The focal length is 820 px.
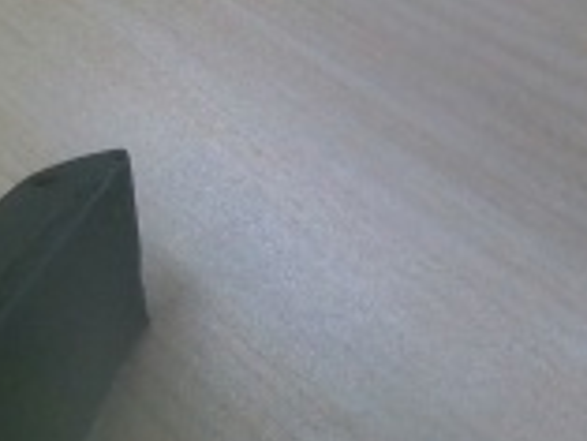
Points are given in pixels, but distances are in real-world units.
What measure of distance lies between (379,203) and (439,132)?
0.014 m

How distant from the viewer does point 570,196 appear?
0.346ft

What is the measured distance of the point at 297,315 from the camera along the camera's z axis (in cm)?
10.4

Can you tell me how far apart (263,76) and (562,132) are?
4.4cm

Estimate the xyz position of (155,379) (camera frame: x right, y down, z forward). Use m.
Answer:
(-0.016, 0.019, 0.103)

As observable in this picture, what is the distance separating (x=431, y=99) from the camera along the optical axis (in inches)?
4.48

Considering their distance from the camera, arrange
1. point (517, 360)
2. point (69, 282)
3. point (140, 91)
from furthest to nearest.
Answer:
point (140, 91)
point (517, 360)
point (69, 282)

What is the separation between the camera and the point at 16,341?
0.068 meters

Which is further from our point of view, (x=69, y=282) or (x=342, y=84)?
(x=342, y=84)

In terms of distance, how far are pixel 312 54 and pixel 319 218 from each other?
0.026 m

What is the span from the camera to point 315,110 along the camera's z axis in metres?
0.115

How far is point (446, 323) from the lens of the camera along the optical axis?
0.332 ft

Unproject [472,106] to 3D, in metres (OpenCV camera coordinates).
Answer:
(0.026, -0.016, 0.113)

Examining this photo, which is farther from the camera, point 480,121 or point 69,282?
point 480,121

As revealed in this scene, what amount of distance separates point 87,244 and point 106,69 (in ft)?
0.160

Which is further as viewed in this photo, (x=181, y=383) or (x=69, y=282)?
(x=181, y=383)

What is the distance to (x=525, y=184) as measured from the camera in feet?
0.351

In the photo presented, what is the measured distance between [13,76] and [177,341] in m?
0.049

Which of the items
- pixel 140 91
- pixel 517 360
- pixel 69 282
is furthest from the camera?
pixel 140 91

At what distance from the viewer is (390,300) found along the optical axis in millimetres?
103

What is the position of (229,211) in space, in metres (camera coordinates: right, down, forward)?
(-0.008, -0.001, 0.111)

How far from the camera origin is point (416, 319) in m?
0.102

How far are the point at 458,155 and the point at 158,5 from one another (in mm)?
52
